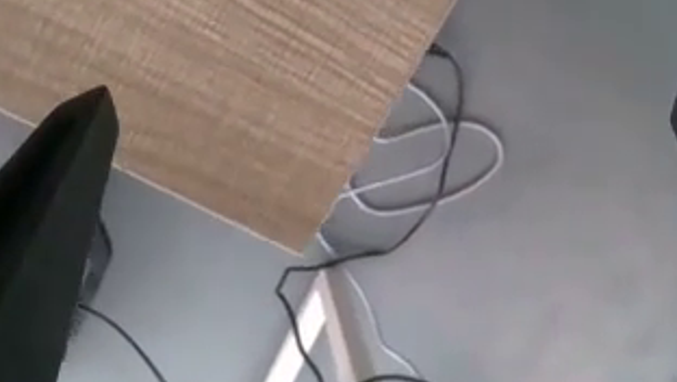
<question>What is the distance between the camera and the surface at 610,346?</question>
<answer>About 121.3 cm.</answer>
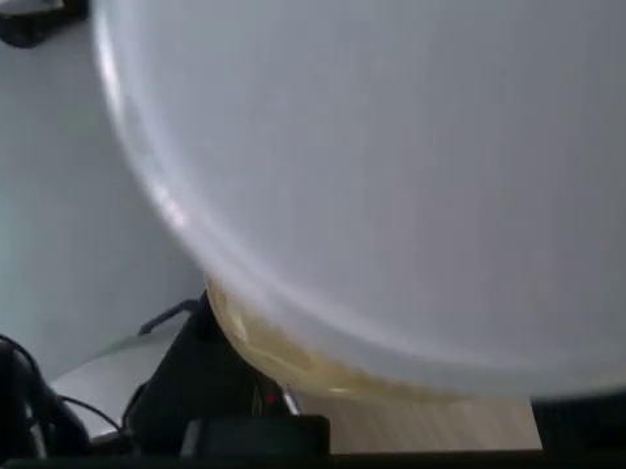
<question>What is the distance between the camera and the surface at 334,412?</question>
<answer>About 36.3 cm.</answer>
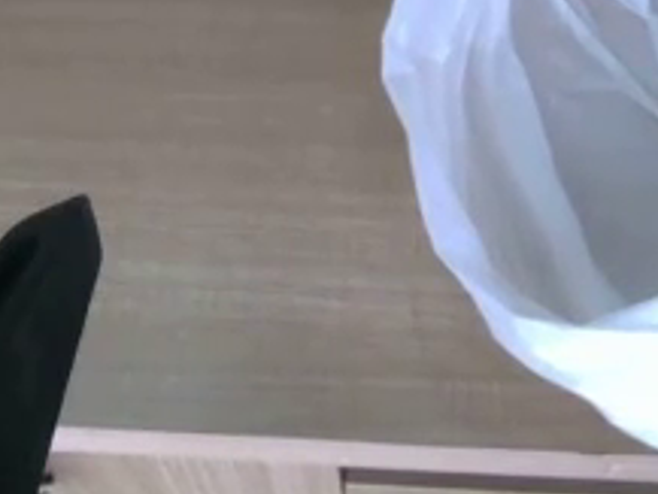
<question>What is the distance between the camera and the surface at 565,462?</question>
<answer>About 42.8 cm.</answer>
